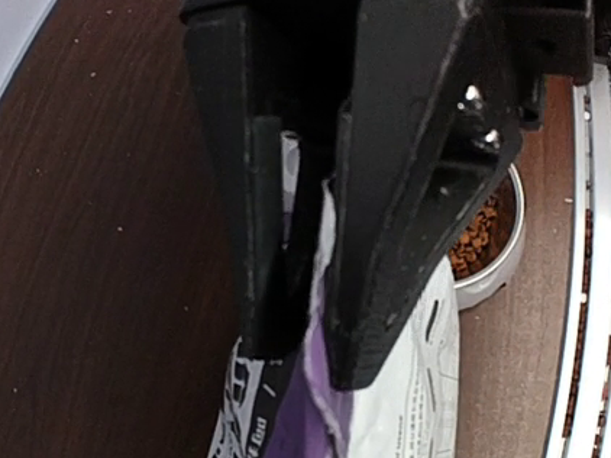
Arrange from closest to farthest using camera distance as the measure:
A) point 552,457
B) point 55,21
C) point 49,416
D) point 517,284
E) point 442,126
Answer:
point 442,126
point 552,457
point 517,284
point 49,416
point 55,21

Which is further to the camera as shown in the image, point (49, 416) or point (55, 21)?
point (55, 21)

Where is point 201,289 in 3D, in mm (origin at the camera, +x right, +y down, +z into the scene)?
(-91, 52, 418)

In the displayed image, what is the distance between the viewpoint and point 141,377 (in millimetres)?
399

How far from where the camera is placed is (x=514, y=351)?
0.353 m

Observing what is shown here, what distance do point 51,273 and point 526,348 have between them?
452 mm

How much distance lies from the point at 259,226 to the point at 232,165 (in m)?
0.014

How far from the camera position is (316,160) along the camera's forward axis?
0.130m

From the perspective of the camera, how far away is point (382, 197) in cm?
8.4

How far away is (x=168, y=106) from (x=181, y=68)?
52mm

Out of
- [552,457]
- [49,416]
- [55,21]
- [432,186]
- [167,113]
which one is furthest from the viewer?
[55,21]

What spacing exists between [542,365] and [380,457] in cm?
27.1

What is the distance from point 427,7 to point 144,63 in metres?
0.530

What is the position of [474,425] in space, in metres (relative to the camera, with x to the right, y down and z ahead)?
(0.130, 0.149, 0.338)

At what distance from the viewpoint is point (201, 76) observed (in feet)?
0.335

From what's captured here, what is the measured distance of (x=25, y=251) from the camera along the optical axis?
0.472 metres

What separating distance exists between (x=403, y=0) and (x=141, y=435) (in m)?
0.405

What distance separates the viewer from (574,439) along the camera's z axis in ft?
1.042

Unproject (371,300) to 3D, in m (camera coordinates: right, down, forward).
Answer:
(0.012, 0.013, 0.089)

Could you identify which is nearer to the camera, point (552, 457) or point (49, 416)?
point (552, 457)

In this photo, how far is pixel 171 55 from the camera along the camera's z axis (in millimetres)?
529

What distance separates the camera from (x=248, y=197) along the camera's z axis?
0.328 ft
